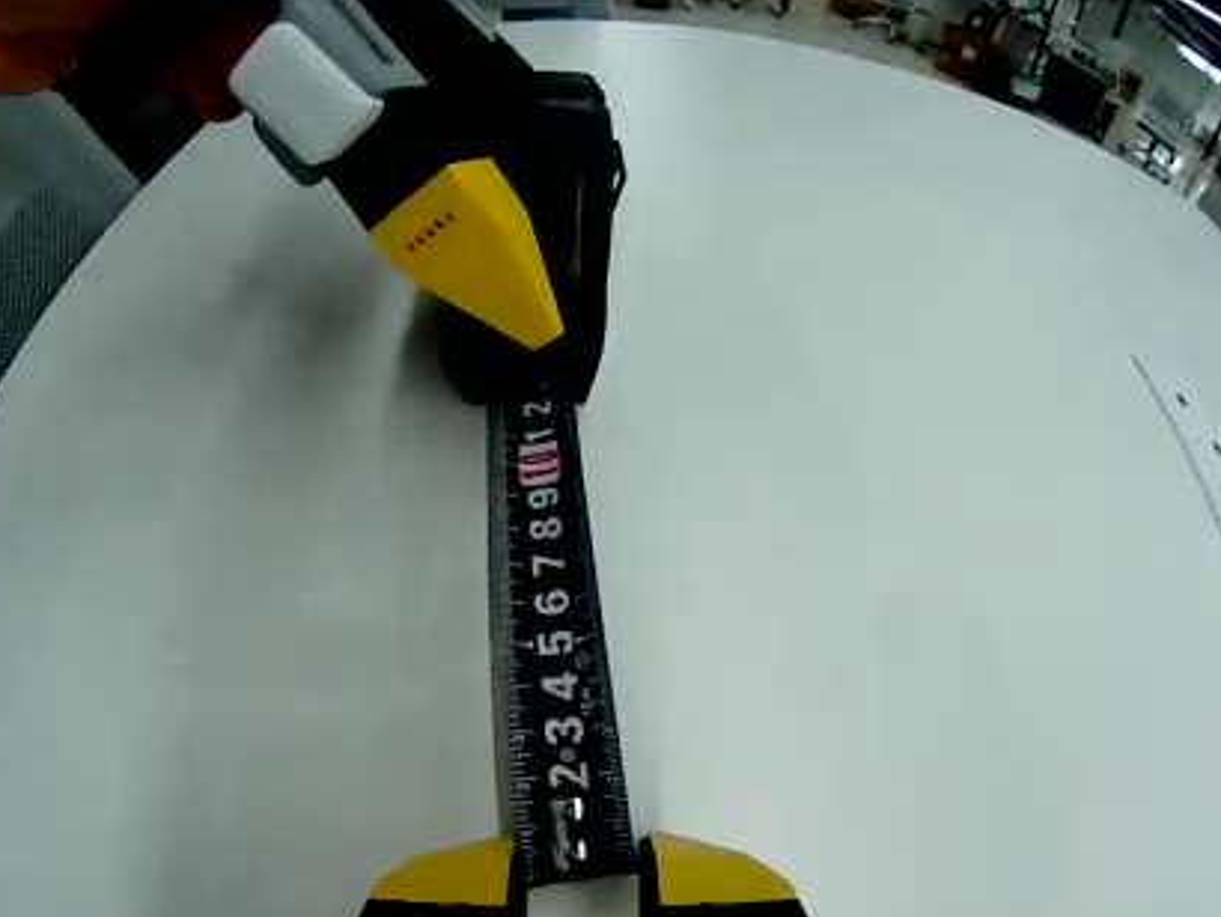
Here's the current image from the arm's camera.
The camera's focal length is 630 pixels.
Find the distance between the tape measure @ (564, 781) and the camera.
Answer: 0.121m
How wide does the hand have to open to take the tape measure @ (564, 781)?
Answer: 0.024m
